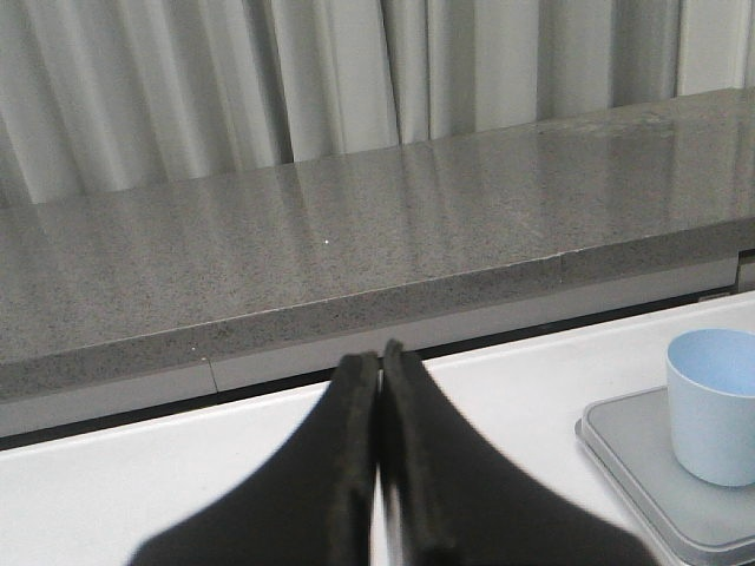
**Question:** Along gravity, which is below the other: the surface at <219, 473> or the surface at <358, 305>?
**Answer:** surface at <219, 473>

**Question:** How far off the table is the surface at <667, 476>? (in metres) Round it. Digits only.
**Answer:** 0.04

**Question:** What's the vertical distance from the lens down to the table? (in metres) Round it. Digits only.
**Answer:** 0.36

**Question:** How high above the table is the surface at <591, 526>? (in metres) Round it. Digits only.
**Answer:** 0.30

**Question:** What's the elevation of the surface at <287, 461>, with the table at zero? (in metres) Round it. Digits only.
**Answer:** 0.30

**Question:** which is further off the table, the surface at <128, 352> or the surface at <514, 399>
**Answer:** surface at <128, 352>

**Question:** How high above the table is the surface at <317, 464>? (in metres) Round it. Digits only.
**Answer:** 0.30

